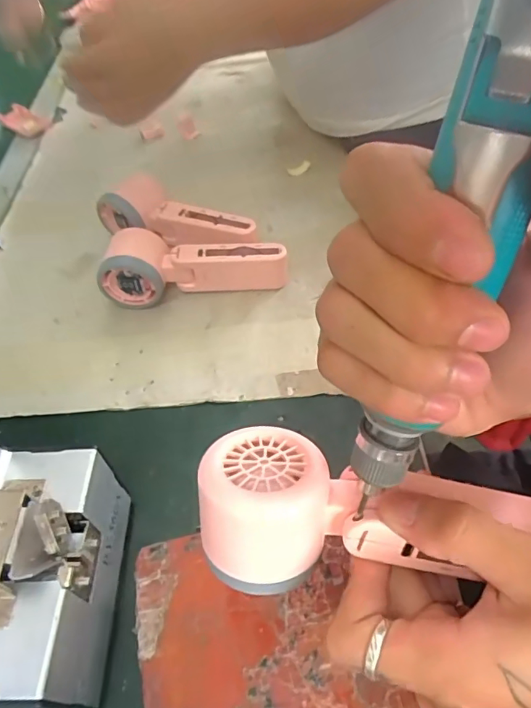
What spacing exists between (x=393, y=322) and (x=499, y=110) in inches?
2.34

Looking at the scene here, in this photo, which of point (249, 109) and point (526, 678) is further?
point (249, 109)

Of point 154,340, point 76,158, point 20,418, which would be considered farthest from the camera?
point 76,158

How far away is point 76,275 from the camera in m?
0.519

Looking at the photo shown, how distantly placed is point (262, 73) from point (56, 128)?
0.303 metres

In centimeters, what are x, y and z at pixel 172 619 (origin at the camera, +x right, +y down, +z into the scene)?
(-5.0, 14.4, 26.7)

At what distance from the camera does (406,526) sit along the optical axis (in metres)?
0.200

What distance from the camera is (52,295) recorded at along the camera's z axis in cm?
49.2

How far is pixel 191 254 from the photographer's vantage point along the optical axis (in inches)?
17.55

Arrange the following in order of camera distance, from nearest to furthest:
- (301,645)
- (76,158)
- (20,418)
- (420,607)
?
(420,607)
(301,645)
(20,418)
(76,158)

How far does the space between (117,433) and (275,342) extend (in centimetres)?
15.2

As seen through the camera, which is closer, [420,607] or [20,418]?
[420,607]

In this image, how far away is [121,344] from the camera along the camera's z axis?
0.446m

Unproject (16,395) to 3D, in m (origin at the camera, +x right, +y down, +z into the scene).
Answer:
(-0.210, 0.035, 0.419)

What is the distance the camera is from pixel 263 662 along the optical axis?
0.831ft

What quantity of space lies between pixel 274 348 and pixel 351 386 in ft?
0.879

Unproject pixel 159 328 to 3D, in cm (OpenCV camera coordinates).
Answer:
(-9.8, -2.4, 45.9)

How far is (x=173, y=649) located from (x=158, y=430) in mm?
167

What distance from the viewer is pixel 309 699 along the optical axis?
0.794 feet

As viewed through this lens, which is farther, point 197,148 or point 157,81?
point 197,148

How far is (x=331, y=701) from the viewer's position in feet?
0.789

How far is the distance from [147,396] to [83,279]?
176 mm

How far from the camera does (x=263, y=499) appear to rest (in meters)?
0.203
